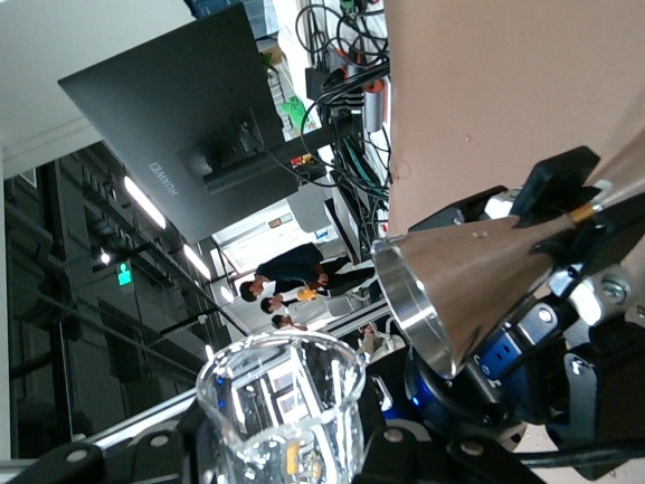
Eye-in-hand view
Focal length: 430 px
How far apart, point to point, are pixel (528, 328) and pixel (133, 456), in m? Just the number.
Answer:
0.170
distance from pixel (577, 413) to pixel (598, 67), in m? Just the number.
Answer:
0.205
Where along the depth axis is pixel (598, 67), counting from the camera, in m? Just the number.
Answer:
0.265
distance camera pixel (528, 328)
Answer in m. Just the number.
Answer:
0.200
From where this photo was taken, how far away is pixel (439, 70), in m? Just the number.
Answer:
0.449
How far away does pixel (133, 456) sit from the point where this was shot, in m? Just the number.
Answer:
0.112
